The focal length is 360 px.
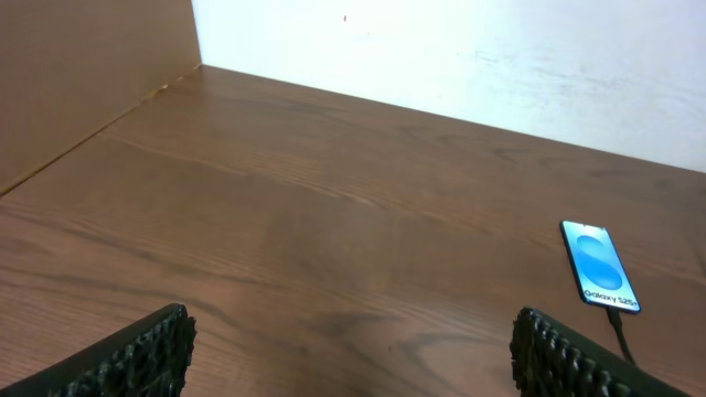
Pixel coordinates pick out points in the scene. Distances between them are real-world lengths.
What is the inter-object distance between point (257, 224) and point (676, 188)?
80.7 centimetres

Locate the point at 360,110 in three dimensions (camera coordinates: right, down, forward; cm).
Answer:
(0.9, -19.5, 79.2)

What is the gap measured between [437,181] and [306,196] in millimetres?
234

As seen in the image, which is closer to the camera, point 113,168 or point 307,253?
point 307,253

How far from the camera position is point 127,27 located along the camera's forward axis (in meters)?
0.636

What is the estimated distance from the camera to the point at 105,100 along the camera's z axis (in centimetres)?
63.5

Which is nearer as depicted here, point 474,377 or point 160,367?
point 160,367

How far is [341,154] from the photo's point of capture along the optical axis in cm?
66.3

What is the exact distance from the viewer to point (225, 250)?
1.568 ft

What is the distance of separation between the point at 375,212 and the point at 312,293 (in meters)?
0.174

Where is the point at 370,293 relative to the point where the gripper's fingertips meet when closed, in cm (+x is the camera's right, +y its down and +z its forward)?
(1.9, 8.6, 36.0)

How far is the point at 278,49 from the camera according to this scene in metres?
0.799

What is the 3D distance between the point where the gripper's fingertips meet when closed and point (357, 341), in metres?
0.337

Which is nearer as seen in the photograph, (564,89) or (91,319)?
(91,319)

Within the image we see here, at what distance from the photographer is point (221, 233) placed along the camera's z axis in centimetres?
49.9

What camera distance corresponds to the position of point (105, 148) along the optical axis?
1.986 ft

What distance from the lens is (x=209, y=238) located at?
1.609 ft

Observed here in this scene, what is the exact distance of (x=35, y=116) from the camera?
20.81 inches

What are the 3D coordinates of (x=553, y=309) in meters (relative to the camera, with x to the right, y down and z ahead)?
(0.259, 0.145, 0.467)

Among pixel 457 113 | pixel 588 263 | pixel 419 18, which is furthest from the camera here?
pixel 457 113

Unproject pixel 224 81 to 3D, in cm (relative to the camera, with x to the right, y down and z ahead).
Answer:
(-30.2, -27.2, 82.2)

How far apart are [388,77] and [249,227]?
0.469m

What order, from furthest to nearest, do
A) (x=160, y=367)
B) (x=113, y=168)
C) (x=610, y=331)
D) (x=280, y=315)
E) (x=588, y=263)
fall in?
(x=113, y=168)
(x=588, y=263)
(x=610, y=331)
(x=280, y=315)
(x=160, y=367)

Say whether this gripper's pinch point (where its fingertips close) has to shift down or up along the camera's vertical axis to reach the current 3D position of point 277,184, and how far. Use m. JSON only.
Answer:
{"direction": "up", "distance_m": 0.057}

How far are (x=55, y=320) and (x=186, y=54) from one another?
0.621 metres

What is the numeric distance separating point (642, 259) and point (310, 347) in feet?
1.724

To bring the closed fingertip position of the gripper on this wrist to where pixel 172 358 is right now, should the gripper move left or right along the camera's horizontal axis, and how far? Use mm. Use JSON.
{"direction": "left", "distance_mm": 43}
